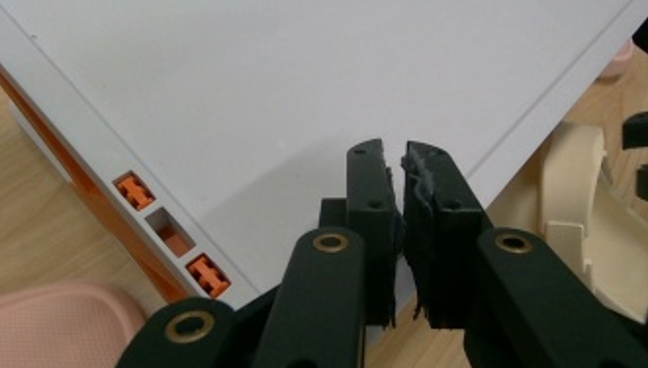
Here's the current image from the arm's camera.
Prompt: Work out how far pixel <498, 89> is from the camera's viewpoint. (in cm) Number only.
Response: 13.9

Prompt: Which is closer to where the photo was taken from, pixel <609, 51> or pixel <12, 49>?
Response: pixel <12, 49>

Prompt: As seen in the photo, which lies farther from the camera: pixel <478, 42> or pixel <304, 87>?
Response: pixel <478, 42>

